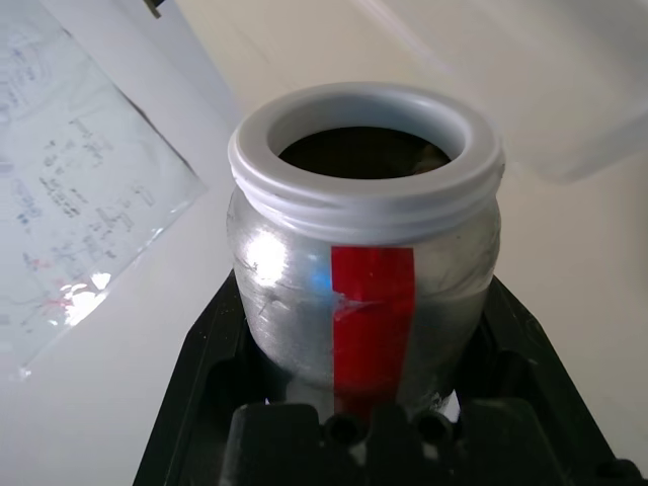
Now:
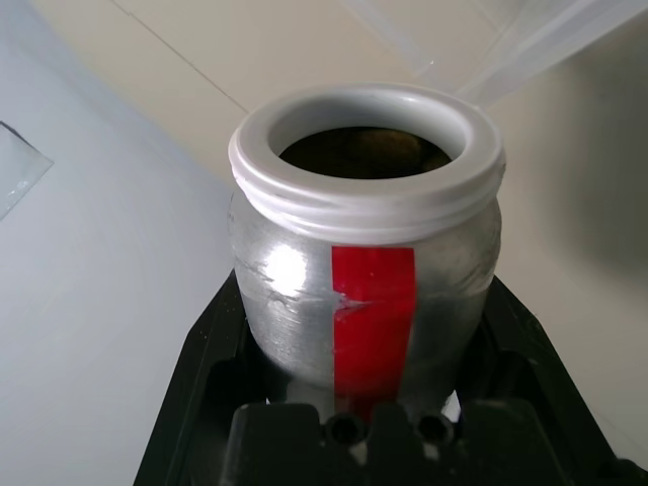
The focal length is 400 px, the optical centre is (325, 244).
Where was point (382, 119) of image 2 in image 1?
moved
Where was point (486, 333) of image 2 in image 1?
on the gripper
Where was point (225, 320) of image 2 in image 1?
on the gripper
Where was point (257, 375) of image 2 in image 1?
on the gripper
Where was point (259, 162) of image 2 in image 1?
on the gripper
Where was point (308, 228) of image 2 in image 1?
moved
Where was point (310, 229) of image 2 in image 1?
moved
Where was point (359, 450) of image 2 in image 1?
on the gripper
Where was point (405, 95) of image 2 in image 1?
moved
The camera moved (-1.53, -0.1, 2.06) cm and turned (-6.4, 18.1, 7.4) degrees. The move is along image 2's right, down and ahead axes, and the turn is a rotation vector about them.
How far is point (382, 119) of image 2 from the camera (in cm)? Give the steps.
Match in image 1: it moved, so can't triangulate
Estimated depth ≈ 8.7 cm
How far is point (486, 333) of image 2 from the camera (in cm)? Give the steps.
Match in image 1: it moves with the camera, so can't triangulate
Estimated depth ≈ 8.1 cm
